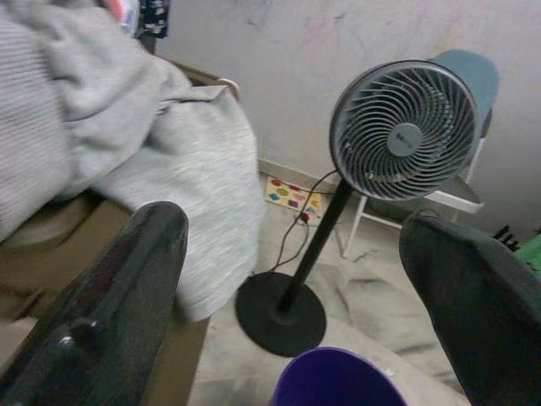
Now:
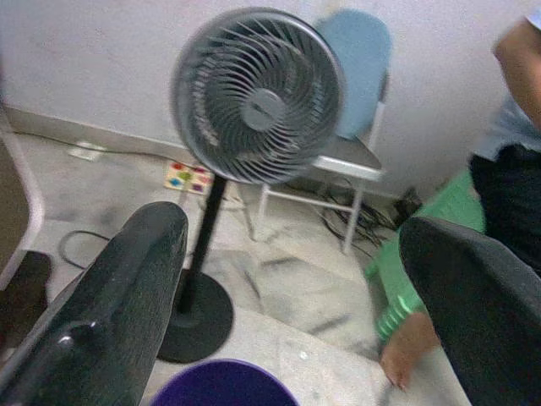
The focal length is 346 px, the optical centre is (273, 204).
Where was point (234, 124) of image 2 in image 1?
[376, 150]
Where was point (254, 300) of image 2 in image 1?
[343, 312]
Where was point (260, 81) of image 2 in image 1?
[406, 116]
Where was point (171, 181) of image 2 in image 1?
[270, 195]
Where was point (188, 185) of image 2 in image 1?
[285, 201]
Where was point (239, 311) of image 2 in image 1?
[331, 320]
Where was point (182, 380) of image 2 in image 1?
[305, 360]
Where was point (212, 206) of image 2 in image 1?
[331, 218]
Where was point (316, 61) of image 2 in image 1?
[456, 102]
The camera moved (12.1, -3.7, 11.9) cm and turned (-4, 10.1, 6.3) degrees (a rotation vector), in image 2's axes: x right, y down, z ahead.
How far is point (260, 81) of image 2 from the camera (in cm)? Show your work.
Same point in image 1: (406, 116)
Lens distortion: small
Corrected for the turn = (406, 116) rotated by (4, -10.1, -6.3) degrees = (331, 84)
Parallax in x = 331 - 260 = 71 px
Pixels from centre = 331 - 273 = 58 px
Depth = (focal length * move right - pixels from centre * move ahead) / parallax = (346 * 12.1 - 58 * 11.9) / 71 = (4186.6 - 690.2) / 71 = 3496.4 / 71 = 49.2 cm
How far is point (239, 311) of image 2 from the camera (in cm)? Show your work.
Same point in image 1: (331, 320)
Lens distortion: small
Corrected for the turn = (331, 320) rotated by (4, -10.1, -6.3) degrees = (280, 289)
Parallax in x = 280 - 239 = 41 px
Pixels from centre = 280 - 273 = 7 px
Depth = (focal length * move right - pixels from centre * move ahead) / parallax = (346 * 12.1 - 7 * 11.9) / 41 = (4186.6 - 83.3) / 41 = 4103.3 / 41 = 100.1 cm
